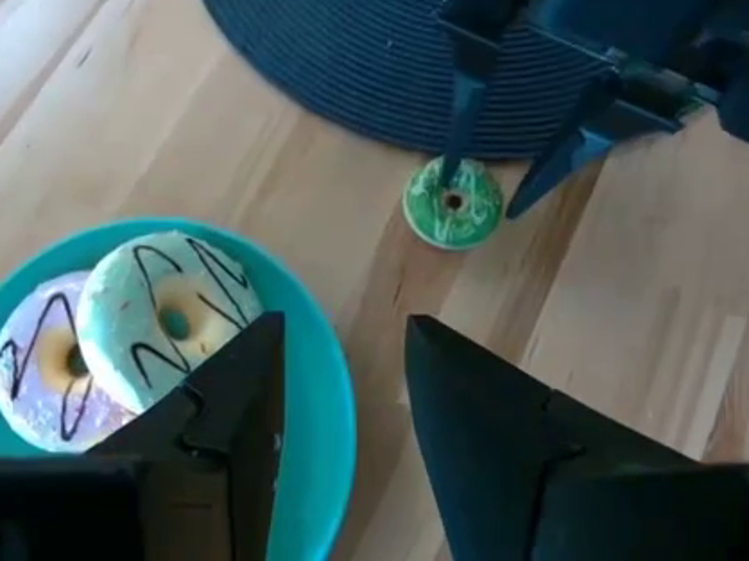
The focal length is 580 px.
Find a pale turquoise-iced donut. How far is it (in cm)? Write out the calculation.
Position in the image: (169, 302)
Endpoints: (88, 365), (221, 253)
Apparent size = √((221 - 88)² + (365 - 253)²) = 174 px
Real size ≈ 7.7 cm
Depth = focal length × real size / apparent size = 580 × 7.7 / 174 = 25.7 cm
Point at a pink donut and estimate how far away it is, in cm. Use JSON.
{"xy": [61, 414], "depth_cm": 25.5}
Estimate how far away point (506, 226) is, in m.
0.301
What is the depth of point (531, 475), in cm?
6.2
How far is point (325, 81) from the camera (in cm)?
33.3
